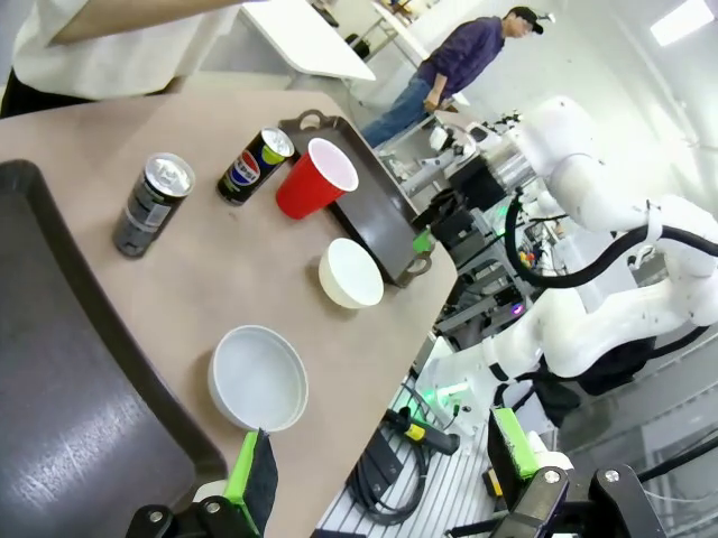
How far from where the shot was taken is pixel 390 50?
3053 millimetres

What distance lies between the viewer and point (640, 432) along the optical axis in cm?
245.0

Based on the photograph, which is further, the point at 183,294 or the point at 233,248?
the point at 233,248

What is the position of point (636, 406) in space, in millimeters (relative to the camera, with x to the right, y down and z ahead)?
(2239, 1056, 2617)

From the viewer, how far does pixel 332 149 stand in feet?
1.980

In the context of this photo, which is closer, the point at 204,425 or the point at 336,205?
the point at 204,425

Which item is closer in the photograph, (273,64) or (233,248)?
(233,248)

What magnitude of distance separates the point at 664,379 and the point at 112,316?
3.574 meters

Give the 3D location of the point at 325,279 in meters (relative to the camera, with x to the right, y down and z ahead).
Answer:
(-0.045, 0.006, 0.565)

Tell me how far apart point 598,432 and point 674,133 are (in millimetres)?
2634

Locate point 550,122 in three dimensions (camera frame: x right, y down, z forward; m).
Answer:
(0.281, -0.224, 0.522)

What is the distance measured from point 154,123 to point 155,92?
3.92 inches

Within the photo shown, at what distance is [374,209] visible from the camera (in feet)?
2.776

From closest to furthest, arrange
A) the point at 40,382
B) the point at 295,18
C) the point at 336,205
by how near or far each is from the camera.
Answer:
the point at 40,382, the point at 336,205, the point at 295,18

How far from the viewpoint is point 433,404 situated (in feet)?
2.963

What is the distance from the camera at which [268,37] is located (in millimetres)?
913

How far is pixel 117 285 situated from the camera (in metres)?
0.360

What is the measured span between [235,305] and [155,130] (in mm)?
271

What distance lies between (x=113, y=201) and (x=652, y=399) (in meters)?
3.543

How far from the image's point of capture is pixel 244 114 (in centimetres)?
66.1

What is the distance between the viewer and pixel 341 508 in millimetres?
601

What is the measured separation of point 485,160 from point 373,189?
13.71 inches

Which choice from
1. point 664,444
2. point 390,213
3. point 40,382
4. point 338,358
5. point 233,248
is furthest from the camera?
point 664,444
